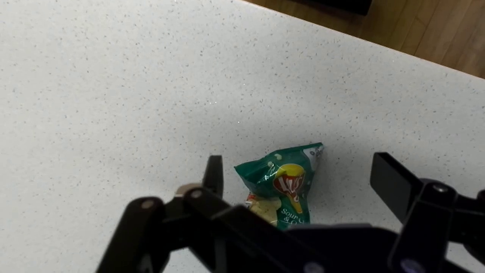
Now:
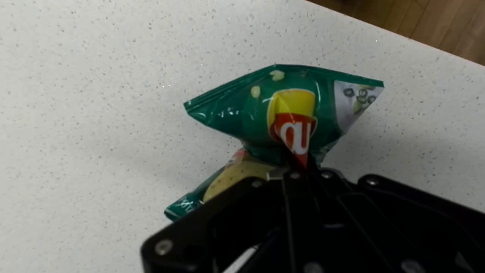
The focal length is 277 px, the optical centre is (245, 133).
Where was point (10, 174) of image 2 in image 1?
[71, 183]
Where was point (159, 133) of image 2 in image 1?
[205, 144]
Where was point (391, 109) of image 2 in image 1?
[408, 118]
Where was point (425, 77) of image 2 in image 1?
[436, 90]
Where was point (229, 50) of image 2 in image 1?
[268, 71]
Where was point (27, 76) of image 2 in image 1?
[94, 97]
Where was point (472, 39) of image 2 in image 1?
[474, 53]
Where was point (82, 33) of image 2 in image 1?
[143, 60]
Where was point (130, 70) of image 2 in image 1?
[182, 90]
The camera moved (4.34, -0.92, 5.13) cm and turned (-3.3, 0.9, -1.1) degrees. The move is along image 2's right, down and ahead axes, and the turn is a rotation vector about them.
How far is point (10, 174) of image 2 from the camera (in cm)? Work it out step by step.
Match in image 1: (71, 183)
Lens distortion: small
With the camera's turn undone = (71, 183) rotated by (3.3, -0.9, 1.1) degrees = (66, 164)
Parallax in x = 66 - 10 = 56 px
Pixels from centre = 66 - 245 = -179 px
Depth = (focal length * move right - pixels from centre * move ahead) / parallax = (277 * 4.34 - (-179) * 5.13) / 56 = (1202.18 - (-918.27)) / 56 = 2120.45 / 56 = 37.9 cm
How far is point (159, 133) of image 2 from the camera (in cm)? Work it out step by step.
Match in image 1: (205, 144)
Lens distortion: small
With the camera's turn undone = (205, 144) rotated by (3.3, -0.9, 1.1) degrees = (201, 127)
Parallax in x = 201 - 159 = 42 px
Pixels from centre = 201 - 245 = -44 px
Depth = (focal length * move right - pixels from centre * move ahead) / parallax = (277 * 4.34 - (-44) * 5.13) / 42 = (1202.18 - (-225.72)) / 42 = 1427.9 / 42 = 34.0 cm
